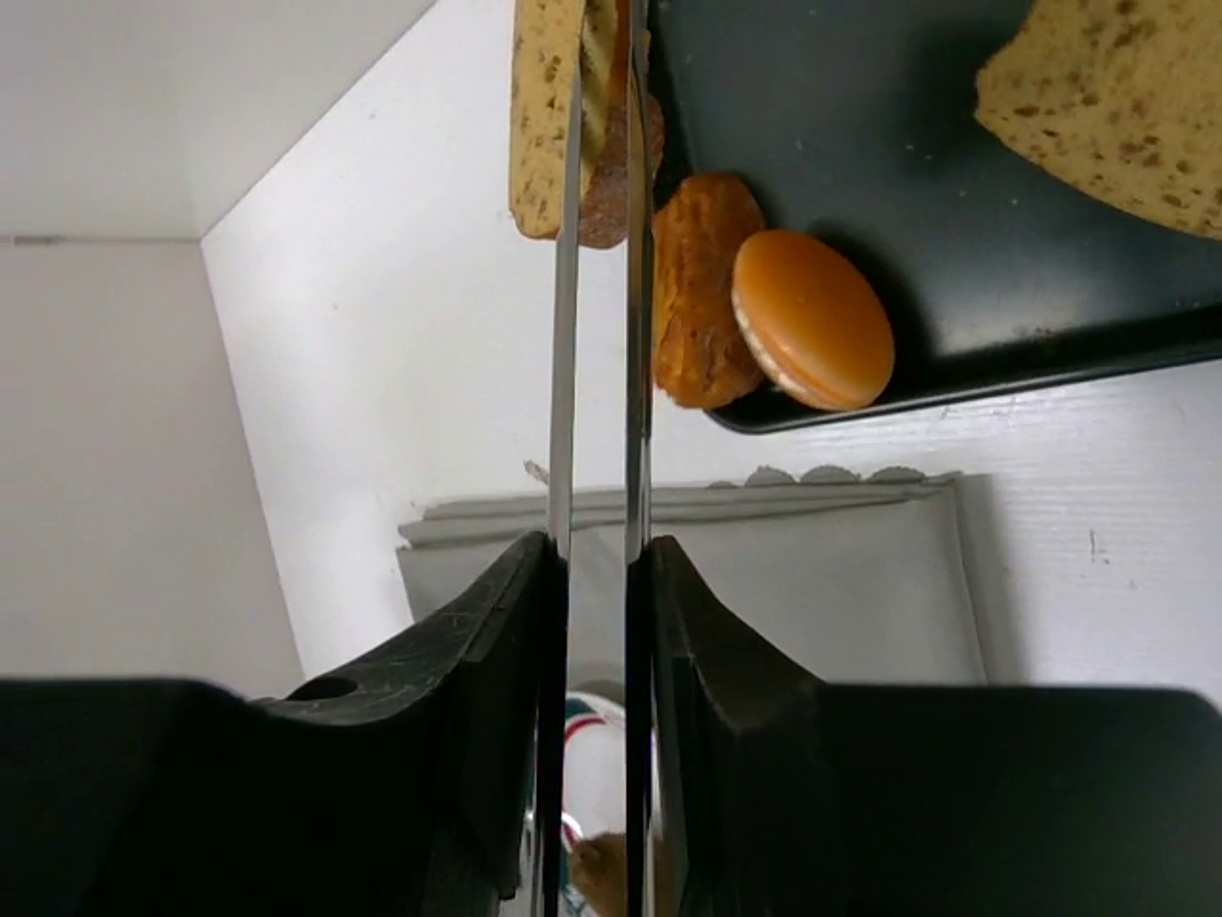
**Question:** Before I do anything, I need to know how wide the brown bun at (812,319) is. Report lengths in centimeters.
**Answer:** around 5.5 cm

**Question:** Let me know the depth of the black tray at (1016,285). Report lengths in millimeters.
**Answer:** around 273 mm

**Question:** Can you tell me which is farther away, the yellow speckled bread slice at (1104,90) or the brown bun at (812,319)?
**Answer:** the brown bun

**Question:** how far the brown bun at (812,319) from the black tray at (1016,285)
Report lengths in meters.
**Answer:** around 0.074 m

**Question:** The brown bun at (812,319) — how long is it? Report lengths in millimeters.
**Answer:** around 80 mm

